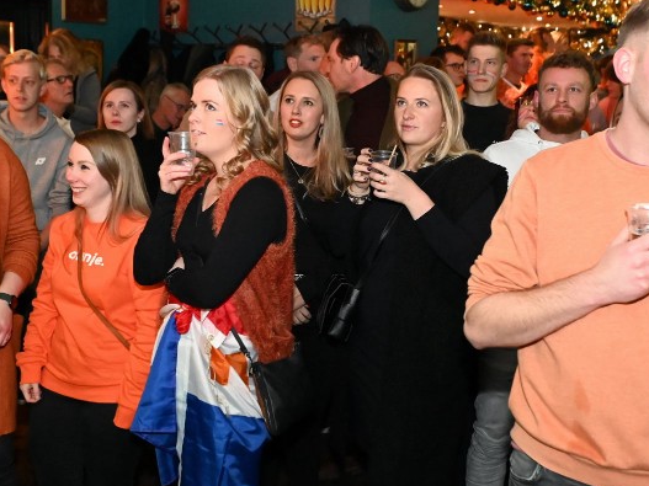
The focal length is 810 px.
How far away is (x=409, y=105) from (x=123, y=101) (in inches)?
69.1

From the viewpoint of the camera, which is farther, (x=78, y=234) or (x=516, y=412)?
(x=78, y=234)

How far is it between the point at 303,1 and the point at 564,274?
6.12m

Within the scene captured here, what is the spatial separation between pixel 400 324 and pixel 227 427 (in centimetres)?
61

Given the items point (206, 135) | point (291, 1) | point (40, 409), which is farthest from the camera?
point (291, 1)

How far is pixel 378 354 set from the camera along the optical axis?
2403mm

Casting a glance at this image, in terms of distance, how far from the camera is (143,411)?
6.92 feet

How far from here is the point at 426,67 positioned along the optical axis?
2496mm

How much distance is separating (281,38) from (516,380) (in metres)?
6.26

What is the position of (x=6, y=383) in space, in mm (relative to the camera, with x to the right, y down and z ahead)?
(-964, 424, 2445)

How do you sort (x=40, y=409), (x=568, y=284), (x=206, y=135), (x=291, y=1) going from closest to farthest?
(x=568, y=284) < (x=206, y=135) < (x=40, y=409) < (x=291, y=1)

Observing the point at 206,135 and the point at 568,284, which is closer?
the point at 568,284

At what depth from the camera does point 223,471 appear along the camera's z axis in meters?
2.01

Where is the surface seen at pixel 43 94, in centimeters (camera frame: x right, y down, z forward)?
(-163, -87, 463)

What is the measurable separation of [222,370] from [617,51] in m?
1.16

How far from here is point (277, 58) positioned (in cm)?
766

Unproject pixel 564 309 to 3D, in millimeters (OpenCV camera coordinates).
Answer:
(422, 116, 1459)

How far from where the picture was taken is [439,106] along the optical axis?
2435 mm

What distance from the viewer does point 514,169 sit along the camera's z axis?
301 centimetres

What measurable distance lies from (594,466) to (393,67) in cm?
401

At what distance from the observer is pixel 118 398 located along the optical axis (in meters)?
2.39

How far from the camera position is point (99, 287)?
2435mm

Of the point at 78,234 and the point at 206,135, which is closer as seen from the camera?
the point at 206,135
